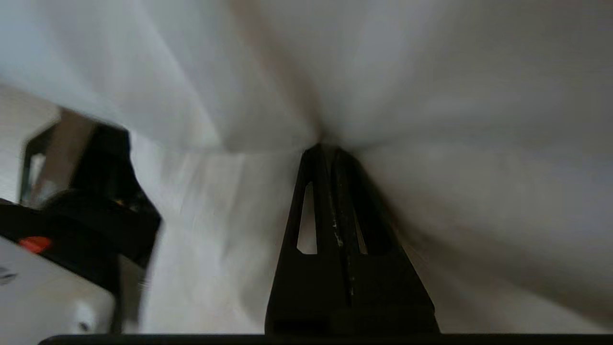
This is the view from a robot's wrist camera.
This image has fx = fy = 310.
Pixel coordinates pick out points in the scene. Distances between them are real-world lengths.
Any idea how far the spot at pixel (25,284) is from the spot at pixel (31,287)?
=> Around 0.6 centimetres.
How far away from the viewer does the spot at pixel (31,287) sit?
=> Around 24.9 centimetres.
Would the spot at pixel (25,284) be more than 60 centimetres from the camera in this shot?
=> No.
